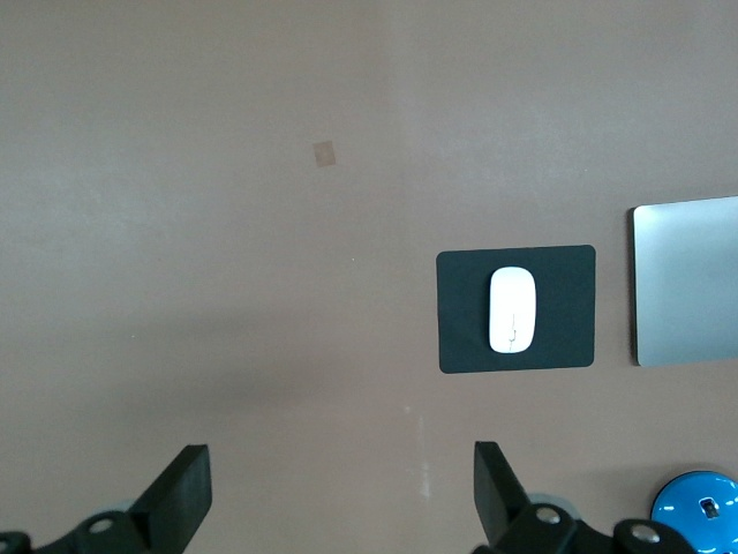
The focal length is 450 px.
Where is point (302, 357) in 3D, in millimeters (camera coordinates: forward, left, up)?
(592, 92, -99)

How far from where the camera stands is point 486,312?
0.59 meters

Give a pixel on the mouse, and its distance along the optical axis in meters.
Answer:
[511, 309], 0.569 meters

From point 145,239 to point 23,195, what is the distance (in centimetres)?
16.2

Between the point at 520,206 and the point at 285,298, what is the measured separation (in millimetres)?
324

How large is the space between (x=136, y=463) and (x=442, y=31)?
692 mm

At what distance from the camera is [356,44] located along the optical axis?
0.54 m

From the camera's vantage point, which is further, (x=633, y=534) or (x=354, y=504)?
(x=354, y=504)

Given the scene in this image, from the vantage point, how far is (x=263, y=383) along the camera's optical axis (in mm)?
596

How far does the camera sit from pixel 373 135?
0.56 m

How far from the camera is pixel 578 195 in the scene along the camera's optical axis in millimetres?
567

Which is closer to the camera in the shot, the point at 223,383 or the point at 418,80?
the point at 418,80

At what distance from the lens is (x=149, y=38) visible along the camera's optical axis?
0.54m

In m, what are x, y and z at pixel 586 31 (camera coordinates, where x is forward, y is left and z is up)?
(0.540, -0.261, 0.305)

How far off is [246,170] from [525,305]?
39.2 cm

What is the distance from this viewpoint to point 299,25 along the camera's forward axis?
0.54 meters

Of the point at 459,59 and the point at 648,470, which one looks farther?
the point at 648,470

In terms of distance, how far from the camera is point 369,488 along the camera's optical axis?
616mm
